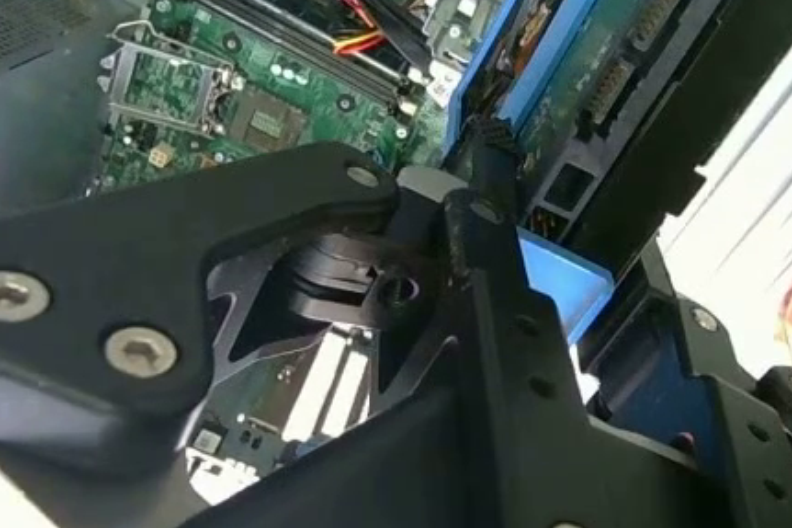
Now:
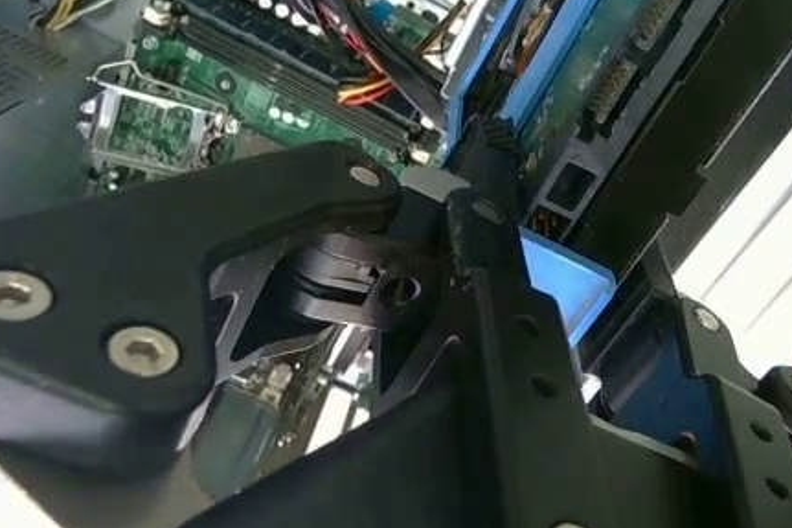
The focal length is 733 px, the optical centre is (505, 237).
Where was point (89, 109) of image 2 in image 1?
[108, 64]
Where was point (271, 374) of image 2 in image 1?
hidden
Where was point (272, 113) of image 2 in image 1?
[274, 70]
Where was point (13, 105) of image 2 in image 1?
[44, 53]
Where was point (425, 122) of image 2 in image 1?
[413, 74]
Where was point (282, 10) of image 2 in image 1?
out of view
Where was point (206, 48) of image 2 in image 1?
[214, 10]
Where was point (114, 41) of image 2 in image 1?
[130, 5]
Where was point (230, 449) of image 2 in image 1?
[233, 381]
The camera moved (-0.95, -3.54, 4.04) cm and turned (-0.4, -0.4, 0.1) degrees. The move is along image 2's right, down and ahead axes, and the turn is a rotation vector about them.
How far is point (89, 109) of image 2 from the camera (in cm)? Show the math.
Match in image 1: (108, 64)
Lens distortion: small
Without the rotation = (108, 64) rotated by (0.4, 0.4, -0.1) degrees = (114, 60)
Disparity in y = 60 - 109 = -49 px
Pixels from centre = 60 - 237 = -177 px
Depth = (focal length × move down - pixels from centre × move ahead) / disparity = (733 × (-3.54) - (-177) × 4.04) / (-49) = (-2594.82 - (-715.08)) / (-49) = -1879.74 / (-49) = 38.4 cm
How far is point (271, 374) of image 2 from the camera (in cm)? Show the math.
Match in image 1: hidden, so can't triangulate
Estimated depth ≈ 46.3 cm
